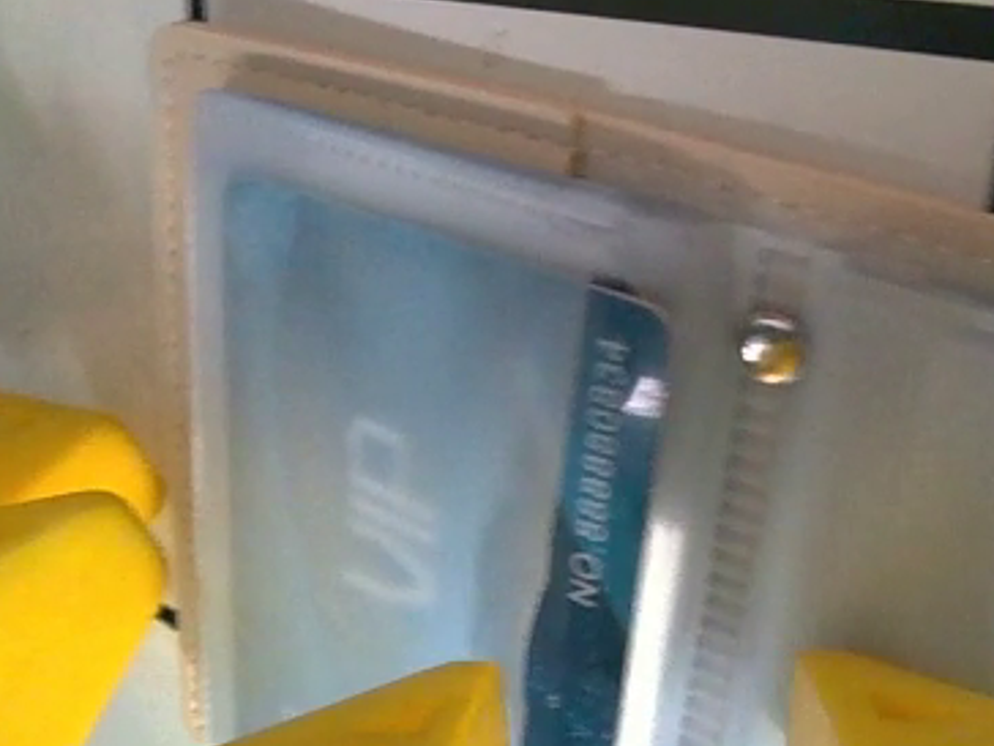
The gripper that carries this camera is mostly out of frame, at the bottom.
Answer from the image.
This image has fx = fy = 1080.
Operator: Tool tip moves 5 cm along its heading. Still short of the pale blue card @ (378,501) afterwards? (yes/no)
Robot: no
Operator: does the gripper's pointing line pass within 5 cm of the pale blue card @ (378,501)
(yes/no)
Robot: yes
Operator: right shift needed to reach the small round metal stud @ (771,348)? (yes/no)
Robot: yes
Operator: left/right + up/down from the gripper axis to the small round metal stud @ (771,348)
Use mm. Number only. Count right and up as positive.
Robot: (11, 30)
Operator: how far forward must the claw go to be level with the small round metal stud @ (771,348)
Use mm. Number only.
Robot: 12
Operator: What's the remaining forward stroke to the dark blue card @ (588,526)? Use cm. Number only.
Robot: 1.7
